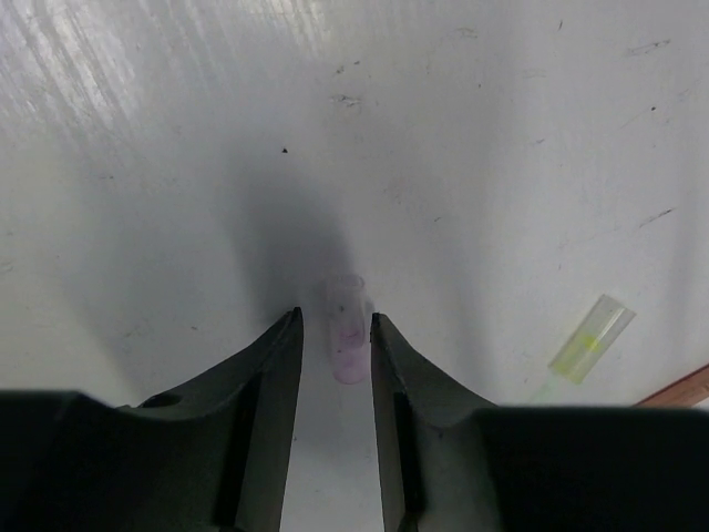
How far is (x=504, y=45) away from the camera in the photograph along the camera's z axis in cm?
12.9

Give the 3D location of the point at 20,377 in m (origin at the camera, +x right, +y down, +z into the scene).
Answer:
(-0.107, 0.035, 0.138)

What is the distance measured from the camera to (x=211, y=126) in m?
0.120

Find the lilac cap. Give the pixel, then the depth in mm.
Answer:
(346, 333), 160 mm

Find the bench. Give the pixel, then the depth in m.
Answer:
(499, 134), 0.141 m

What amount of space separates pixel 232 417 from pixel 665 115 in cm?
17.3

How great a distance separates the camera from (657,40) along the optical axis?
0.458 ft

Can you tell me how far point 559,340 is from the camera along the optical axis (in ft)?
0.615

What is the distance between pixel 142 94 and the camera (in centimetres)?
11.3

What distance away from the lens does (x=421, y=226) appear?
14.8 centimetres

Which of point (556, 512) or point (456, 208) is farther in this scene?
point (456, 208)

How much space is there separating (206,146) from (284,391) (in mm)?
71

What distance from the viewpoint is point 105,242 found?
4.99 inches

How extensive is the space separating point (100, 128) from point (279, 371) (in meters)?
0.080

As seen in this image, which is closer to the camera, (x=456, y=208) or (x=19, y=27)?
(x=19, y=27)

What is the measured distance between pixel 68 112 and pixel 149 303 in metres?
0.059

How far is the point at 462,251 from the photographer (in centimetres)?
15.6

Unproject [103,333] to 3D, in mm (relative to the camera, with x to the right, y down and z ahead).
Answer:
(-80, 21, 138)

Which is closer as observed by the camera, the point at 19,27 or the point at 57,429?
the point at 57,429
